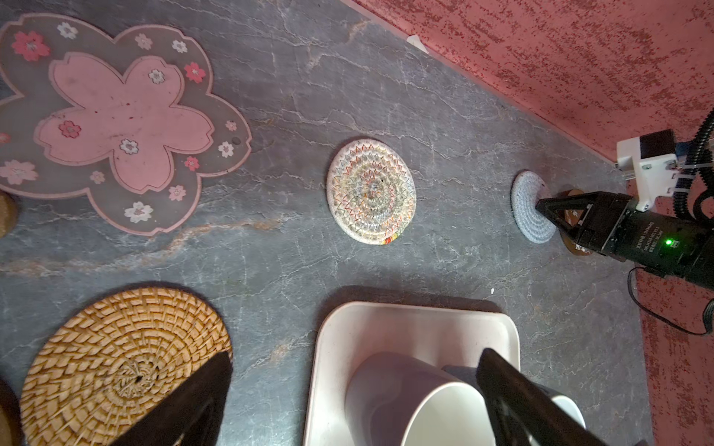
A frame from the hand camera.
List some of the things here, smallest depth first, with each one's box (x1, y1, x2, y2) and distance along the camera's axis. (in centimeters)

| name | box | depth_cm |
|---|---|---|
| brown wooden round object | [20, 288, 231, 446] | 16.0 |
| pink flower-shaped mat | [0, 14, 251, 235] | 18.4 |
| white rectangular tray | [303, 302, 520, 446] | 23.5 |
| multicolored round woven coaster | [327, 139, 416, 245] | 26.2 |

